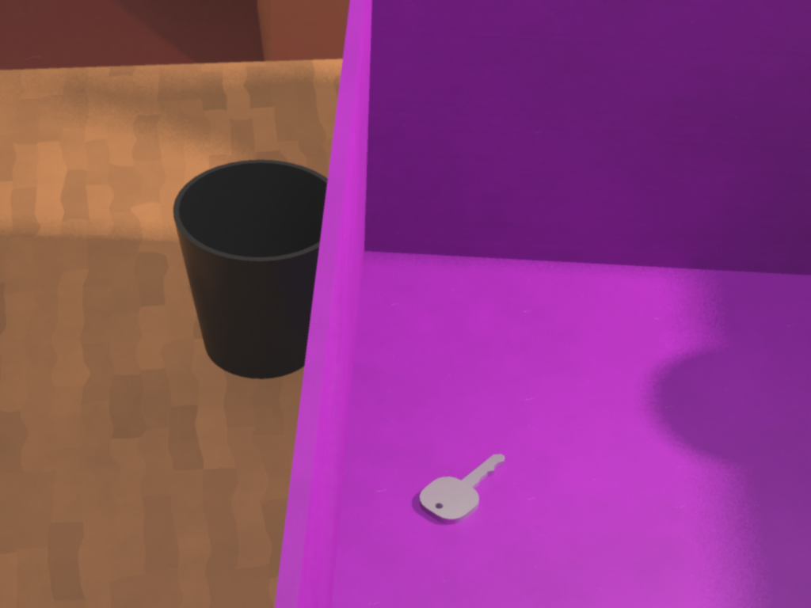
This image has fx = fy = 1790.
<question>Work out which of the key at (456, 493) and the spot at pixel (805, 286) is closer to the camera.</question>
<answer>the key at (456, 493)</answer>
<question>What's the z-distance of the spot at pixel (81, 331) from the camera?</question>
<answer>approx. 39.0 inches</answer>
<question>Camera distance of the spot at pixel (588, 292)?</question>
<answer>approx. 40.5 inches</answer>
<question>How far apart, point to point, are the key at (456, 493) and the spot at pixel (554, 129)?</question>
<answer>approx. 8.8 inches</answer>
<question>Quick one: depth of the cup at (253, 291)?</question>
<answer>approx. 36.0 inches</answer>
<question>How far away does the spot at pixel (554, 129) sit from the point where this was shot?</question>
<answer>approx. 39.1 inches</answer>
<question>Give me the depth of the spot at pixel (420, 321).</question>
<answer>approx. 39.4 inches</answer>
<question>What's the z-distance of the spot at pixel (652, 77) from the camera?</question>
<answer>approx. 38.2 inches</answer>
